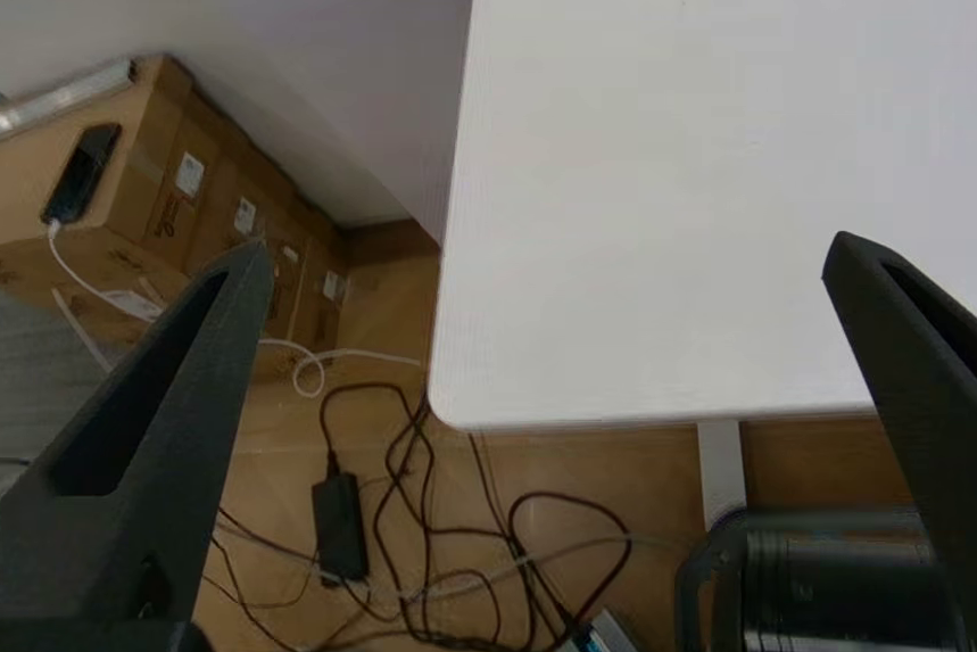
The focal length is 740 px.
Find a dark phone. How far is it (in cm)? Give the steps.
Position in the image: (80, 173)
Endpoints: (58, 223), (106, 125)
Span in pixels = sqrt((106 - 58)^2 + (223 - 125)^2) = 109 px
True span ≈ 16.4 cm
Depth = focal length * true span / span in pixels = 740 * 16.4 / 109 = 111.3 cm
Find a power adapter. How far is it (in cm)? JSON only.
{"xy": [339, 529], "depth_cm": 134.6}
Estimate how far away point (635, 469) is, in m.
1.210
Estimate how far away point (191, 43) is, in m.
1.109
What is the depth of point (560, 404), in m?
0.480
